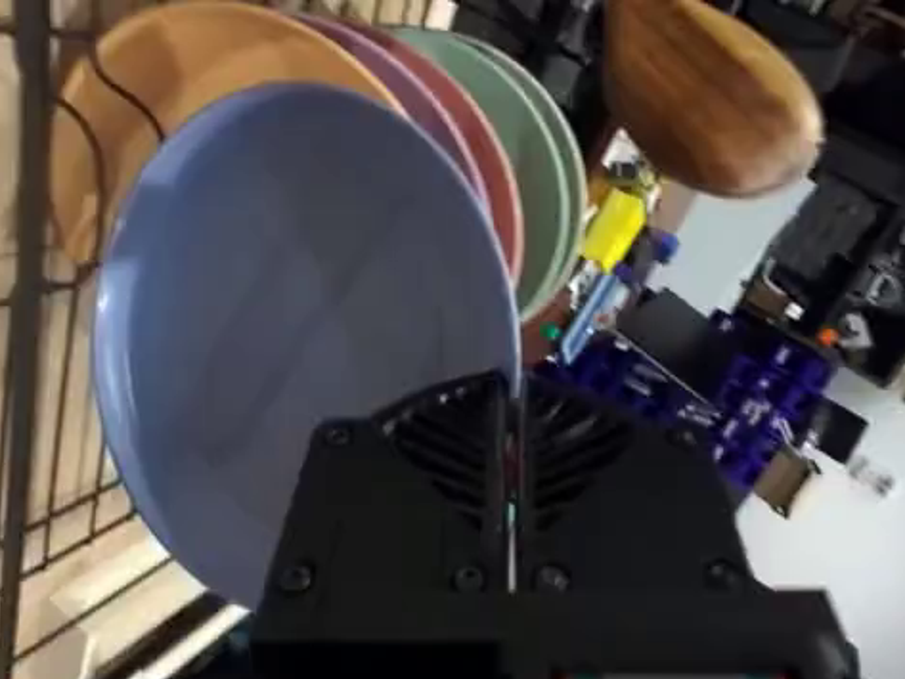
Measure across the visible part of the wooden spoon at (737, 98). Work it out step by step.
Physical span ~ 6.9 cm
Edges: (607, 98), (816, 98)
Apparent span = 816 - 607 = 209 px
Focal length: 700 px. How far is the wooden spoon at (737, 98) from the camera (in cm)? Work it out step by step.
Depth = focal length * physical span / apparent span = 700 * 6.9 / 209 = 23.1 cm
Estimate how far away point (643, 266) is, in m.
2.799
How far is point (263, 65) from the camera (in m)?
0.258
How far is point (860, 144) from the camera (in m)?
3.166
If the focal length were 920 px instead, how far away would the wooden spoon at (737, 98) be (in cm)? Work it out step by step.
Depth = focal length * physical span / apparent span = 920 * 6.9 / 209 = 30.4 cm
